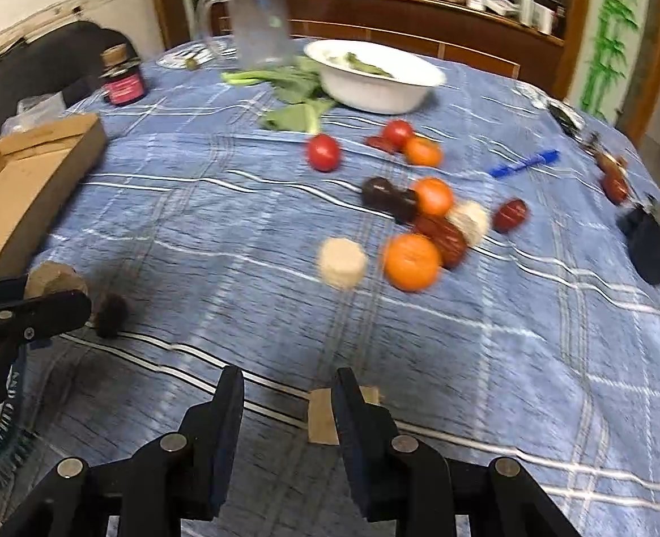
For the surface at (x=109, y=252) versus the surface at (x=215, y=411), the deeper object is the surface at (x=109, y=252).
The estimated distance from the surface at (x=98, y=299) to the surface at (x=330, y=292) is 151 millimetres.
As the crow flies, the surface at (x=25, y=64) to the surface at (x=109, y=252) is 1187 millimetres.
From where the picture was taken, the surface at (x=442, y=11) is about 653 millimetres away.
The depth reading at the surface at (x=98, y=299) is 190 millimetres.
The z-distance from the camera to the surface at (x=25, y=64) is 674 millimetres.
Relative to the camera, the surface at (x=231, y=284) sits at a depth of 201 millimetres.
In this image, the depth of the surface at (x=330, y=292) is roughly 204 millimetres.
